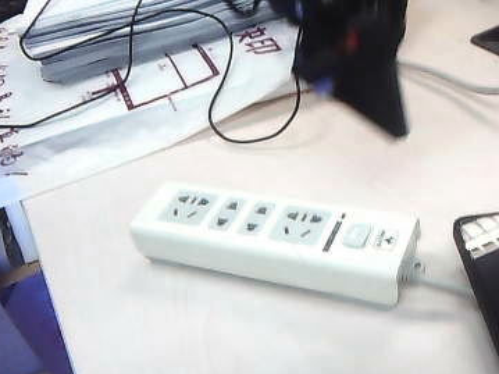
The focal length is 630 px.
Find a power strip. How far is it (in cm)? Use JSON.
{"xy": [349, 252], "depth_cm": 39.0}
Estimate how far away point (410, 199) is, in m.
0.472
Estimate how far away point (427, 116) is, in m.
0.552
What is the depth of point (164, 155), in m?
0.577
